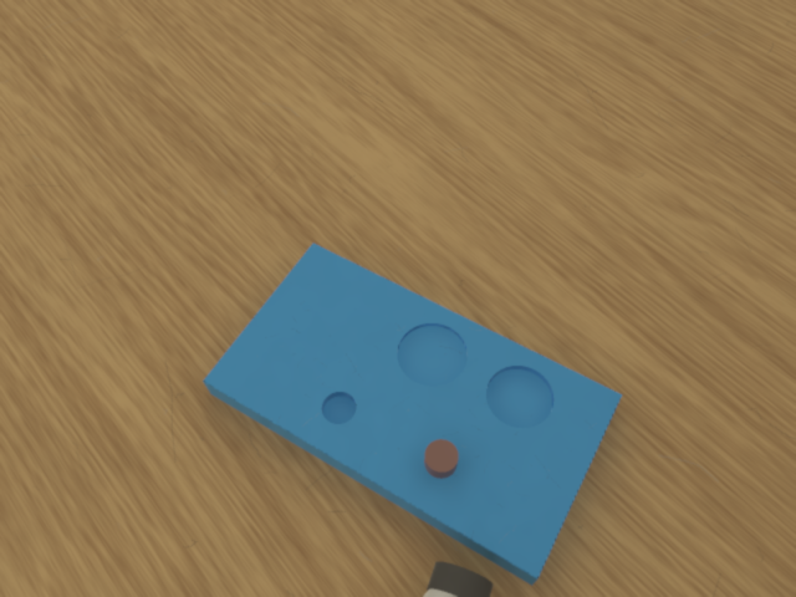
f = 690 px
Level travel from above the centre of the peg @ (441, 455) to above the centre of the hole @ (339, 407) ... 0.065 metres
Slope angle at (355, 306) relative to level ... 0 deg
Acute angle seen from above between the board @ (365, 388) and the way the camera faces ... 57 deg
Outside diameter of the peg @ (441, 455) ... 0.018 metres
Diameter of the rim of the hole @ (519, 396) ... 0.038 metres
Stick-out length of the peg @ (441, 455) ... 0.011 metres
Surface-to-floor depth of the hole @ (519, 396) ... 0.005 metres
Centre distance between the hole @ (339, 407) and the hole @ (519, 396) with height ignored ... 0.103 metres
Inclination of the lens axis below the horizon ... 59 deg
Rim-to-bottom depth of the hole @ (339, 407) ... 0.006 metres
